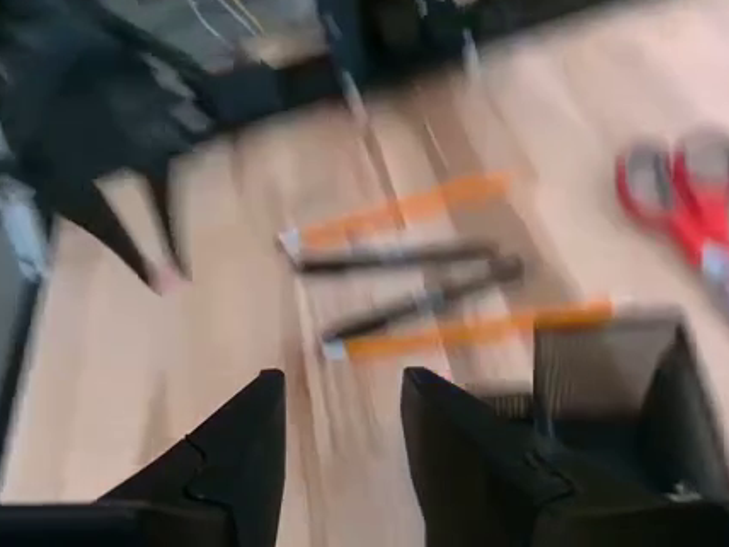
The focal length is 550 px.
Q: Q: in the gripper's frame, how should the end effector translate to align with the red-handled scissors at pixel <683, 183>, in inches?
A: right: 9.1 inches / up: 0.0 inches
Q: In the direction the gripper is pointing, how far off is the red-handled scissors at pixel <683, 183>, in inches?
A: about 9.9 inches
